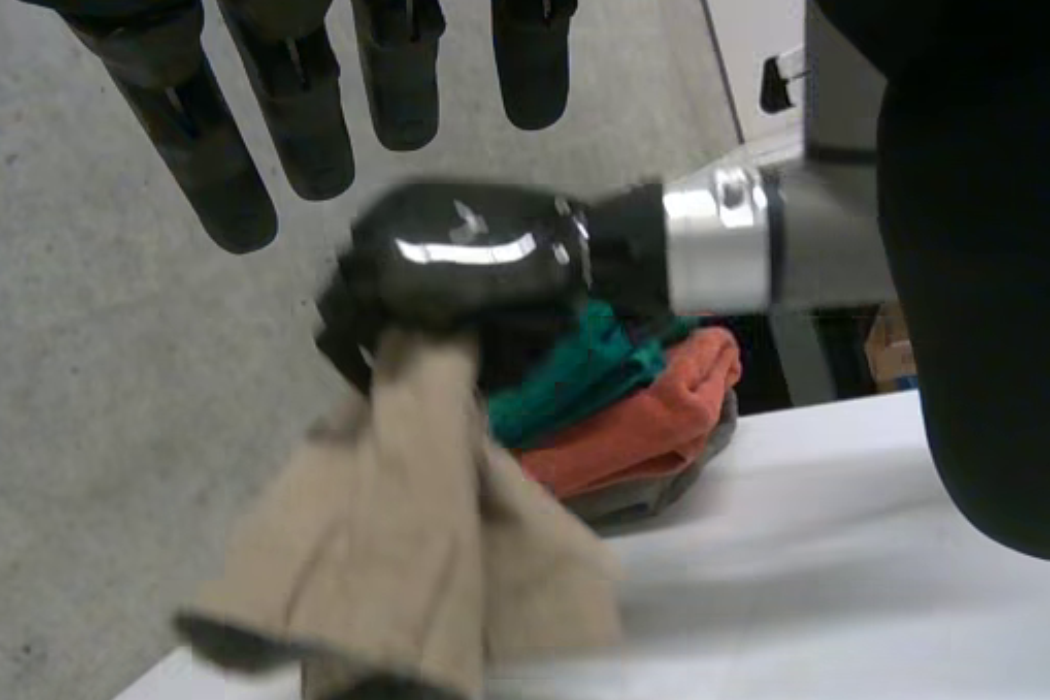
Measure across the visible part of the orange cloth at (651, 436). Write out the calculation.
Actual size ≈ 6.4 cm
Edges: (626, 399), (676, 472)
Size in the image = sqrt((676 - 626)^2 + (472 - 399)^2) = 88 px
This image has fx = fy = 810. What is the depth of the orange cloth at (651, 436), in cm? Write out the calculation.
Distance from the camera = focal length * actual size / size in the image = 810 * 6.4 / 88 = 58.9 cm
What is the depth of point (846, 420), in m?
0.679
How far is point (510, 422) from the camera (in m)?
0.621
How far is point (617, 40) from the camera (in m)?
1.848
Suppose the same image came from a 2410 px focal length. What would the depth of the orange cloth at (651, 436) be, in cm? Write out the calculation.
Distance from the camera = focal length * actual size / size in the image = 2410 * 6.4 / 88 = 175.3 cm
